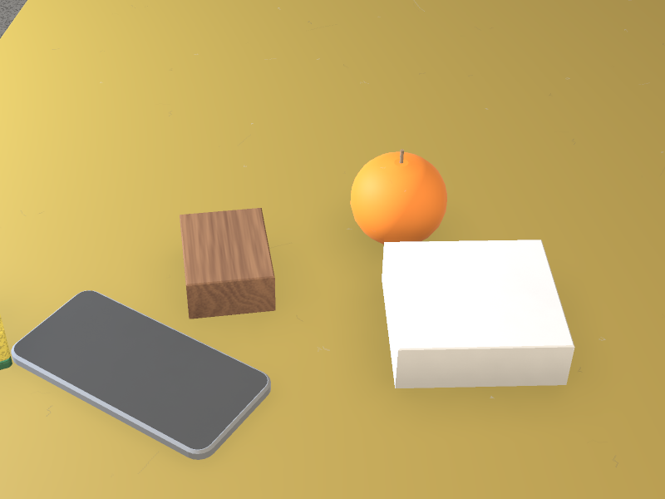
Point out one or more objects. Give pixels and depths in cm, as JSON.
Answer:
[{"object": "phone", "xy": [143, 373], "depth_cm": 65.3}, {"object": "box", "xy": [474, 314], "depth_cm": 66.0}]

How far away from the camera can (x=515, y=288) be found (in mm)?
680

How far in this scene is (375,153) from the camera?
0.85 meters

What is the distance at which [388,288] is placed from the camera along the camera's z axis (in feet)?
2.26

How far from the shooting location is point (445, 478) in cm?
60.5

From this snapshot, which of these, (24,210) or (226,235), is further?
(24,210)

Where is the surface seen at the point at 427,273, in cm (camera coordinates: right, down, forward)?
(6.1, 1.5, 69.0)

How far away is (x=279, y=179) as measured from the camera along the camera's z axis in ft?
2.71

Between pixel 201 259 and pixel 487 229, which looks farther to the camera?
pixel 487 229

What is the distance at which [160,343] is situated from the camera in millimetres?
673

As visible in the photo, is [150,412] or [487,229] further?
[487,229]

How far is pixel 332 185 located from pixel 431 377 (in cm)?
21.8

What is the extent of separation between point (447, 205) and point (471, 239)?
0.04 m

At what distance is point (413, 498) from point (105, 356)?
20.9 cm

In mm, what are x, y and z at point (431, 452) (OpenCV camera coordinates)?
(57, 117, 619)

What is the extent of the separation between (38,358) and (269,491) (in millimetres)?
173

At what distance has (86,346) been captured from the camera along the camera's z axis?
0.67m

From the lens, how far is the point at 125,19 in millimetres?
1021
